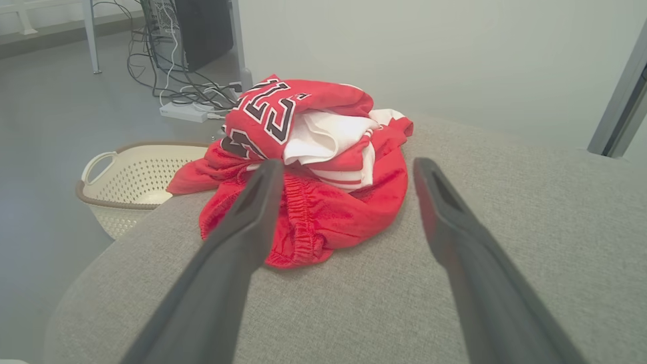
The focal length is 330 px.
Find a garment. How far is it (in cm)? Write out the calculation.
Position in the image: (307, 122)
Opposite edges: (229, 113), (372, 235)
Size in the image = sqrt((372 - 229)**2 + (235 - 113)**2) = 188 px
True size ~ 16.4 cm
Depth = focal length * true size / size in the image = 330 * 16.4 / 188 = 28.8 cm
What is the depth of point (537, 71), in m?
0.68
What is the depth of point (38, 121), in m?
1.18
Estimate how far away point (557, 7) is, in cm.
61.4
